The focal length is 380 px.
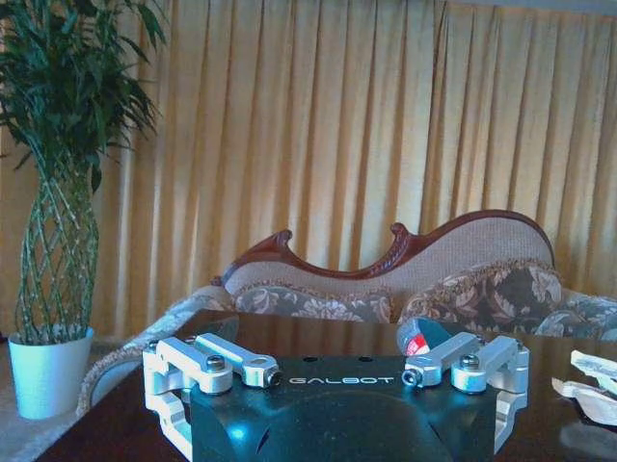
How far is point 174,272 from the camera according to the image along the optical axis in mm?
2407

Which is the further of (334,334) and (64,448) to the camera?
(334,334)

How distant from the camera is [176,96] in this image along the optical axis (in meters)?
2.323

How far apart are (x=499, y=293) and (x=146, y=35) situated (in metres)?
2.415

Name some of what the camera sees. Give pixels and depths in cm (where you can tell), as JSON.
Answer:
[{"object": "bottle", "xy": [416, 341]}, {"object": "paper wad", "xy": [590, 401], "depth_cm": 44.0}]

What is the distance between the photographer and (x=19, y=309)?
1648 millimetres

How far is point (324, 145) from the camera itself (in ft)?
7.753

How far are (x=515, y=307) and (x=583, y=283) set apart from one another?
48.87 inches

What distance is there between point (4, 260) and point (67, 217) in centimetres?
105.8

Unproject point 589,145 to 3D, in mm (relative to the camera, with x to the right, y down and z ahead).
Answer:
(1798, -577, 2415)

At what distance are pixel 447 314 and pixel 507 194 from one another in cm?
124.7

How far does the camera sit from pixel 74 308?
5.881 feet

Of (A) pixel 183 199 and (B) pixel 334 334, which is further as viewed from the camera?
(A) pixel 183 199

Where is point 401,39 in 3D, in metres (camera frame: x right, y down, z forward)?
(0.568, -1.211, 2.333)

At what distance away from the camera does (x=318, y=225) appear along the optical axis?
2.397 m

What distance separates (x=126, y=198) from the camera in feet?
7.713

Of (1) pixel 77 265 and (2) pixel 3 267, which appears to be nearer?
(1) pixel 77 265

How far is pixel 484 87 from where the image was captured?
94.11 inches
